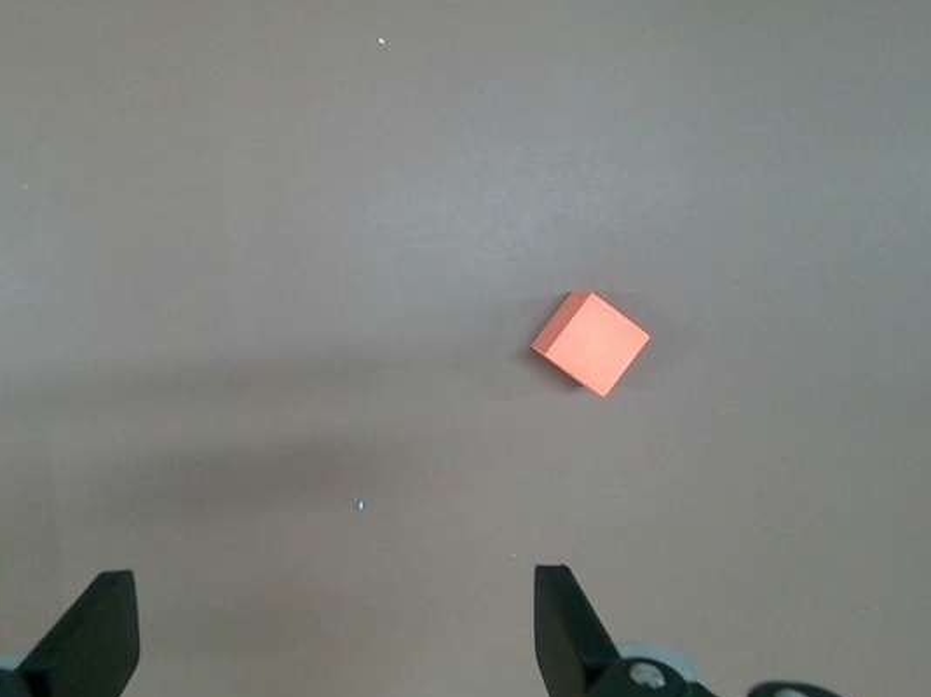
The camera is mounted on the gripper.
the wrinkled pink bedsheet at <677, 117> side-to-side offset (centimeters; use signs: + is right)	Wrinkled pink bedsheet not visible.
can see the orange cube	Yes.
